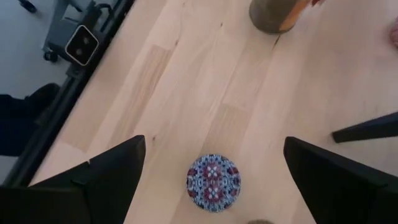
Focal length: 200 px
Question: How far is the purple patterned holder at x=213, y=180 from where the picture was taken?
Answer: 22.6 cm or so.

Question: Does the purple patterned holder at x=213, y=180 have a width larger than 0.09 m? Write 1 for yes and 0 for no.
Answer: 0

